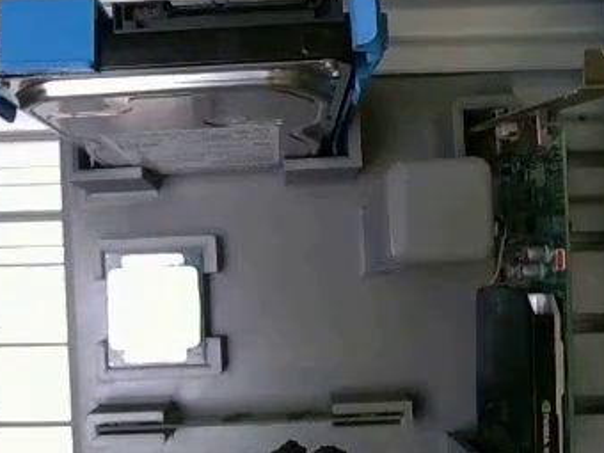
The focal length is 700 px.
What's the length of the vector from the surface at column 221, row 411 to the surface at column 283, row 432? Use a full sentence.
In the real scene, the surface at column 221, row 411 and the surface at column 283, row 432 are separated by 0.03 meters, point to point.
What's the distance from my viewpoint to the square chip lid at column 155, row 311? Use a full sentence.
The camera is separated from the square chip lid at column 155, row 311 by 0.31 meters.
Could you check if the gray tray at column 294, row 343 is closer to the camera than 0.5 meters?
Yes.
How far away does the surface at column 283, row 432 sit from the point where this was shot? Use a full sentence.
The distance from the camera to the surface at column 283, row 432 comes out to 0.32 meters.
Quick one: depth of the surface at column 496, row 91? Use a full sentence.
The photo places the surface at column 496, row 91 at a depth of 0.35 meters.
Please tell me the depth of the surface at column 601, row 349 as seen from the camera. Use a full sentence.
The surface at column 601, row 349 lies at roughly 0.34 meters from the camera.
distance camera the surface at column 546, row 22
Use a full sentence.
The distance between the lens and the surface at column 546, row 22 is 0.35 meters.
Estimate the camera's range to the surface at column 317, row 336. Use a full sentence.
The depth of the surface at column 317, row 336 is 0.33 meters.
